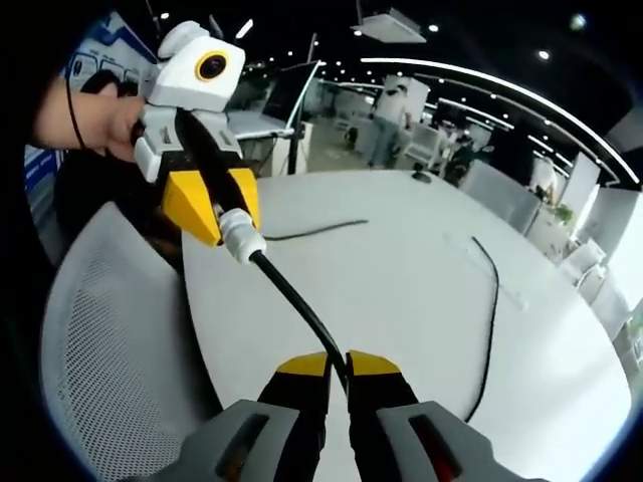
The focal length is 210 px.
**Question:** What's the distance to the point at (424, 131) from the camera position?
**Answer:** 237.9 cm

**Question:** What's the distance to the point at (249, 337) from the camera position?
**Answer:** 23.8 cm

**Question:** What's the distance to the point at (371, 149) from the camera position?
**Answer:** 334.2 cm

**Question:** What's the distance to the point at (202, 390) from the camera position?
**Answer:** 17.8 cm

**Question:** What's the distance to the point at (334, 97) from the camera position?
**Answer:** 405.3 cm

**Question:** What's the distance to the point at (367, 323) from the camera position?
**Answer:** 28.4 cm

